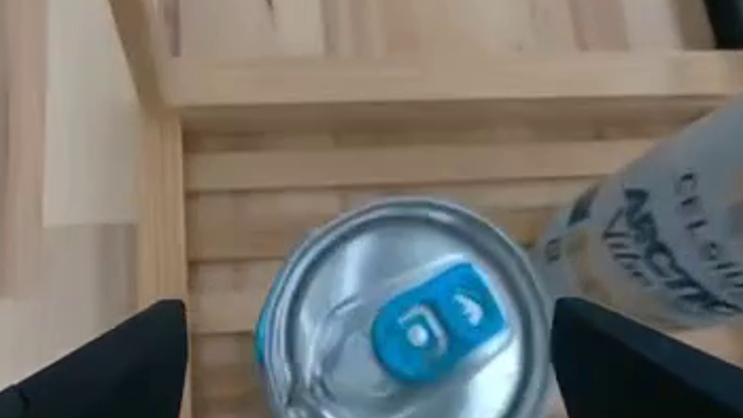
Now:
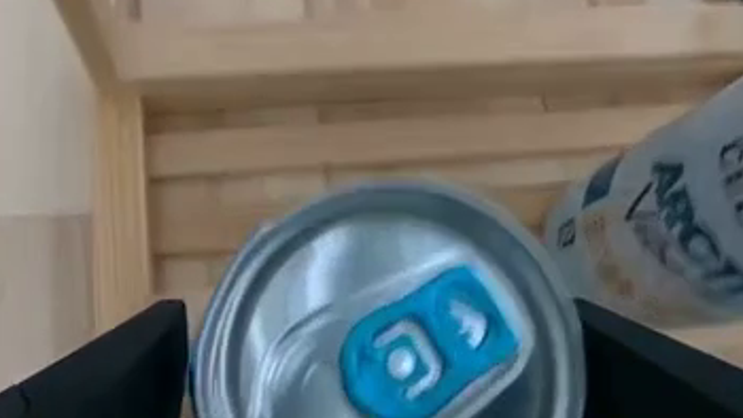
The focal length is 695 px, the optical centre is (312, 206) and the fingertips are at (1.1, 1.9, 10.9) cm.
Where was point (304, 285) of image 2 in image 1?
[343, 277]
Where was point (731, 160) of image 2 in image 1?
[686, 188]
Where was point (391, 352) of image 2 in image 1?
[410, 328]
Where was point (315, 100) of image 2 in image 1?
[331, 126]
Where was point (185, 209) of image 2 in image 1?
[216, 220]
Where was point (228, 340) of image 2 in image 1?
[285, 317]
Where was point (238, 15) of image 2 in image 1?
[267, 51]
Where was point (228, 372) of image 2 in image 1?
[286, 341]
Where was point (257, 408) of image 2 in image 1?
[310, 367]
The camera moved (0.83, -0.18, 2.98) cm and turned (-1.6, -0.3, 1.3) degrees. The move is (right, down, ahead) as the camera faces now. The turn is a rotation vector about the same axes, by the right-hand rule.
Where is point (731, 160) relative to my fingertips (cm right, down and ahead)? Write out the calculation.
Same point in image 1: (686, 188)
Lens distortion: small
Without the rotation = (686, 188) rotated by (1.6, 0.3, -1.3) degrees = (690, 160)
Disparity in x = 690 - 731 = -41 px
Pixels from centre = 690 - 312 = 378 px
Depth = (focal length * move right - pixels from centre * move ahead) / disparity = (695 * 0.83 - 378 * 2.98) / (-41) = (576.85 - 1126.44) / (-41) = -549.59 / (-41) = 13.4 cm
Right of the camera = (x - centre x) * depth / focal length = (731 - 312) * 13.4 / 695 = 8.1 cm
Down from the camera = (y - centre y) * depth / focal length = (160 - 206) * 13.4 / 695 = -0.9 cm
From the fingertips = (right, down, depth) - fingertips = (8.1, -0.9, 13.4) - (1.1, 1.9, 10.9) = (7.0, -2.8, 2.5) cm
Between the fingers? no
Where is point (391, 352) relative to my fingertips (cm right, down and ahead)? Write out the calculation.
Same point in image 1: (410, 328)
Lens distortion: small
Without the rotation = (410, 328) rotated by (1.6, 0.3, -1.3) degrees = (416, 306)
Disparity in y = 306 - 352 = -46 px
Pixels from centre = 306 - 206 = 100 px
Depth = (focal length * move down - pixels from centre * move ahead) / disparity = (695 * (-0.18) - 100 * 2.98) / (-46) = (-125.1 - 298) / (-46) = -423.1 / (-46) = 9.2 cm
Right of the camera = (x - centre x) * depth / focal length = (391 - 312) * 9.2 / 695 = 1.0 cm
Down from the camera = (y - centre y) * depth / focal length = (352 - 206) * 9.2 / 695 = 1.9 cm
From the fingertips = (right, down, depth) - fingertips = (1.0, 1.9, 9.2) - (1.1, 1.9, 10.9) = (-0.1, 0.0, -1.7) cm
Between the fingers? yes
